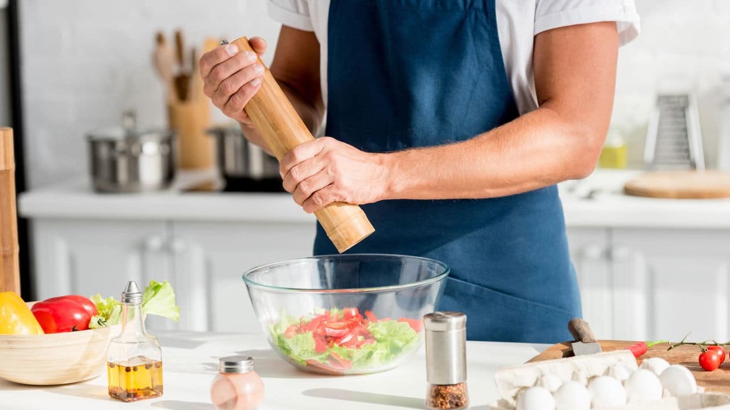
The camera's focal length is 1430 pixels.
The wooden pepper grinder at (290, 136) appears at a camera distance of 5.9 feet.
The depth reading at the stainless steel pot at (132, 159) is 10.3 feet.
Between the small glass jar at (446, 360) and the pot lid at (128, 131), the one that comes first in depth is the small glass jar.
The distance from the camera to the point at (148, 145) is 10.3 feet.
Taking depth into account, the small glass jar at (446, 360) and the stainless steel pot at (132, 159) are 5.5 feet apart.
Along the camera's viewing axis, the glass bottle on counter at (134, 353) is 5.5 feet out.
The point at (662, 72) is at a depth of 10.9 feet.
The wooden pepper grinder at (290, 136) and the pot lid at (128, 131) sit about 4.7 feet from each other.
